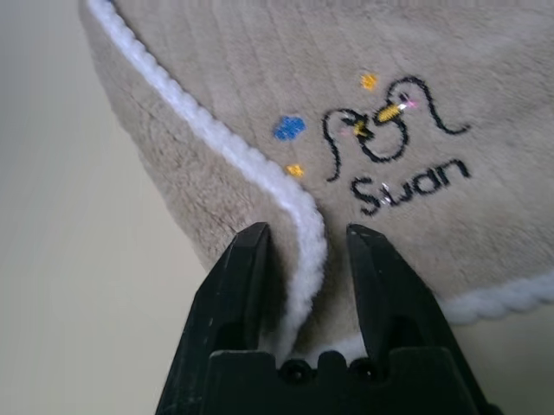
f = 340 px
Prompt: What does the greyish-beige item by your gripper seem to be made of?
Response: It seems to be made of soft, plush fabric.

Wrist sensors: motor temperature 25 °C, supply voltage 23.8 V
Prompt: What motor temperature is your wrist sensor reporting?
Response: 25 °C

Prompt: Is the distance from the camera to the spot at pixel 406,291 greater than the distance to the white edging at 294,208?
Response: Nope.

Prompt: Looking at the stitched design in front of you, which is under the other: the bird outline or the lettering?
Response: Lettering

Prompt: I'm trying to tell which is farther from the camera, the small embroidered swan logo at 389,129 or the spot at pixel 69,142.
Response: It's the spot at pixel 69,142.

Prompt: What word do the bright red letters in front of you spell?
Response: They're black, and spell Swan.

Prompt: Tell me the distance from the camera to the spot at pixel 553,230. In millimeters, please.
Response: It's roughly 107 millimetres from the lens.

